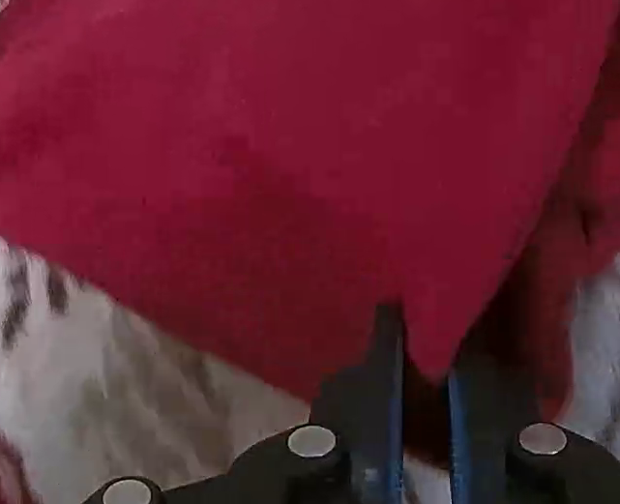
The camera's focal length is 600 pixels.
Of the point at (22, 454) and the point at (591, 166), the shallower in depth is the point at (591, 166).
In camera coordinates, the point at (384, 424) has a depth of 9 centimeters.
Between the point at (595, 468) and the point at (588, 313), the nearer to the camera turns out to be the point at (595, 468).
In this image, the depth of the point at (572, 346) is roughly 15 centimeters.
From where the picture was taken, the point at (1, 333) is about 27 centimeters away.
